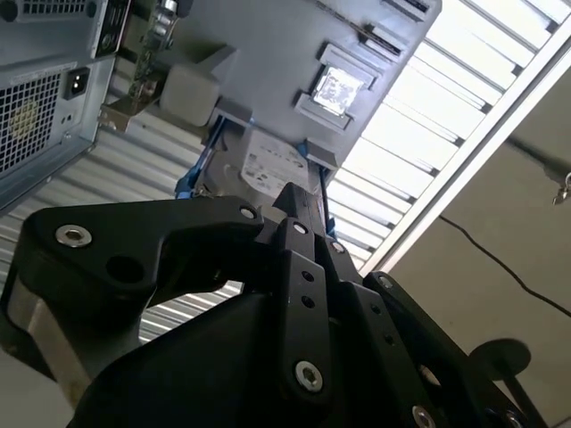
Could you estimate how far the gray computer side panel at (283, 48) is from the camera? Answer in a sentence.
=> I'd estimate 31.2 cm.
